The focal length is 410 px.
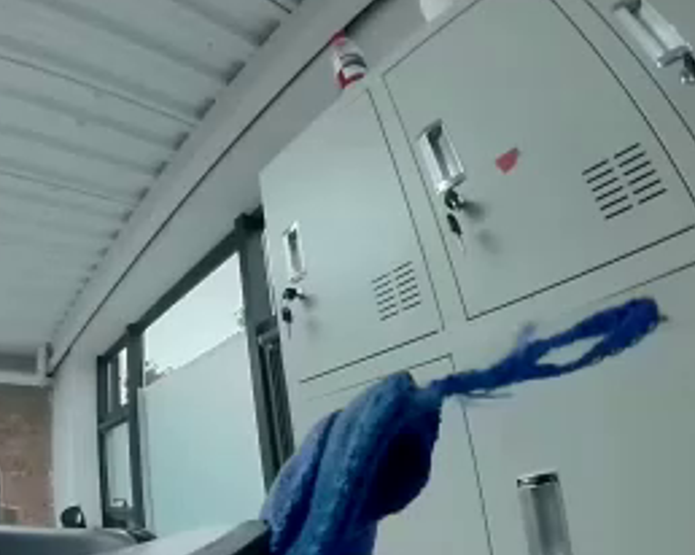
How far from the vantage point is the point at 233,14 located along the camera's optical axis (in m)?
1.488

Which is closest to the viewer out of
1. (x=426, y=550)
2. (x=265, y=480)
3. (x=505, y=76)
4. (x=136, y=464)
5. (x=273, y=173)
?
(x=426, y=550)

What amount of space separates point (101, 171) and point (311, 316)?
1.997m

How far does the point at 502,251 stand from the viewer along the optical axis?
0.456 m

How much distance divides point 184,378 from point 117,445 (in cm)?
150.7

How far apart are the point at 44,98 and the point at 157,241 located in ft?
3.457

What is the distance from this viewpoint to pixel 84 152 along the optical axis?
185.6 centimetres

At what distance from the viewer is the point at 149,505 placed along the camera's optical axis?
2526mm

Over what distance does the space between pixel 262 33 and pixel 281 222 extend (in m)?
1.281

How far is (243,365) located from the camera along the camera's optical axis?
6.832ft

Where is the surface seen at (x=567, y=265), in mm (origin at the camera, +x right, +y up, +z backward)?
(226, 17, -404)

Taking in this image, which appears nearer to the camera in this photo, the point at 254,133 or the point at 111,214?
the point at 254,133

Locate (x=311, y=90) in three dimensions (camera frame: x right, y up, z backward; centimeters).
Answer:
(-13.6, 77.0, -162.5)

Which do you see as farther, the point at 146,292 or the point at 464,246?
the point at 146,292

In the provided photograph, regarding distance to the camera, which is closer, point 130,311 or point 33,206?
point 33,206

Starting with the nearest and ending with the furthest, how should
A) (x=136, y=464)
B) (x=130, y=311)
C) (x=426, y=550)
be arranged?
(x=426, y=550) → (x=136, y=464) → (x=130, y=311)

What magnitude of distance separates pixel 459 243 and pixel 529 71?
0.232 meters

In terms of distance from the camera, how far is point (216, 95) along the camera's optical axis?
5.983ft

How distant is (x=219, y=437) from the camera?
2104mm

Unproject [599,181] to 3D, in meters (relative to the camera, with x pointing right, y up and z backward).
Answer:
(0.260, 0.103, -0.397)

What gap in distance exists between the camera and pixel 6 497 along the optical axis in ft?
10.127

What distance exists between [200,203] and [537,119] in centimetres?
194.4

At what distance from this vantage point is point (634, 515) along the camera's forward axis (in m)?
0.300
